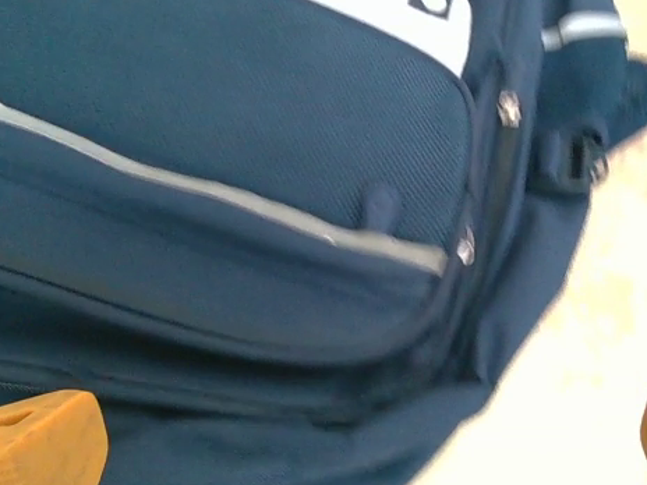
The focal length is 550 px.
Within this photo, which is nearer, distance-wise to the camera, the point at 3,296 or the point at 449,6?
the point at 3,296

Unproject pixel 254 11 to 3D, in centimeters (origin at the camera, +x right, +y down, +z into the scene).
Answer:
(-3.0, -10.0, 23.4)

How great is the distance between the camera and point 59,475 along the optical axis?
0.287 feet

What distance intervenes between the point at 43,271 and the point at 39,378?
0.031 metres

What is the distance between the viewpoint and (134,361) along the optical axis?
6.79 inches

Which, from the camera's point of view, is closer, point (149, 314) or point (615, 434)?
point (149, 314)

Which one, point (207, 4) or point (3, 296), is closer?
point (3, 296)

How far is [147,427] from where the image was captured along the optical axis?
6.78 inches

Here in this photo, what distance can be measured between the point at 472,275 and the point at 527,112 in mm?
90

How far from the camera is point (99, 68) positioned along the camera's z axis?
8.23 inches

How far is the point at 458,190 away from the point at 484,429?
0.114 m

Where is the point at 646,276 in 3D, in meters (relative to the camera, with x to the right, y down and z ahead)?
(0.194, 0.021, 0.314)

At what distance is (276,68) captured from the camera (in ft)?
0.735

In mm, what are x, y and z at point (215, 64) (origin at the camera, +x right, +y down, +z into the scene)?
(-43, -72, 221)

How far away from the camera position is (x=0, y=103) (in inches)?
7.52

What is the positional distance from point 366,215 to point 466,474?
5.00 inches

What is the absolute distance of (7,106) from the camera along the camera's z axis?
0.633ft

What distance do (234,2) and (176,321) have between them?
142 mm

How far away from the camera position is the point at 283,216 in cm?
19.9

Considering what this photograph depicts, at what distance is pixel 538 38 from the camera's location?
273mm

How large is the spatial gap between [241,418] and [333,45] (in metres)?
0.155
